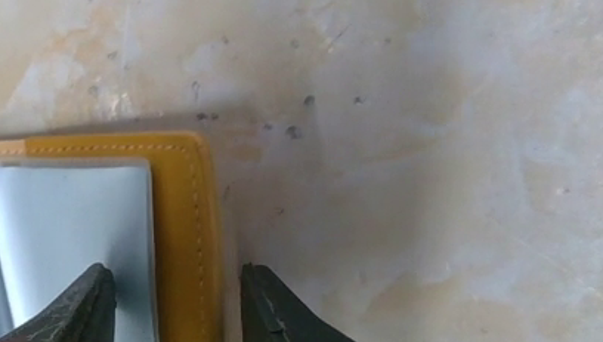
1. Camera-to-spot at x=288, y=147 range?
About 14.2 cm
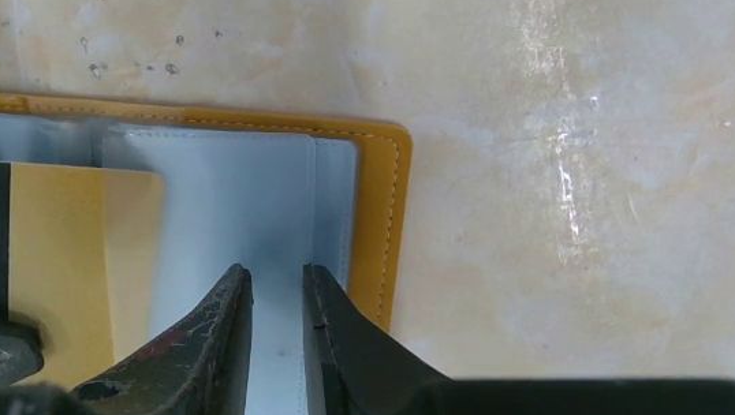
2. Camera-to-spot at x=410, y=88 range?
About 14.5 cm
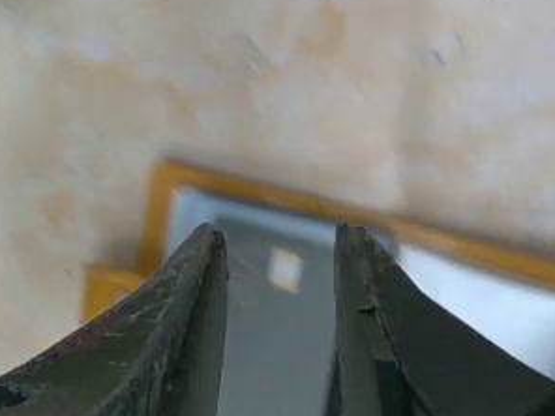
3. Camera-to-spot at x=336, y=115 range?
About 24.7 cm
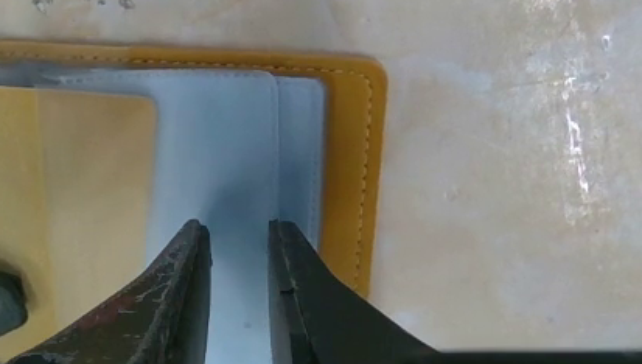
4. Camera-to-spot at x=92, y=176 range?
About 15.1 cm
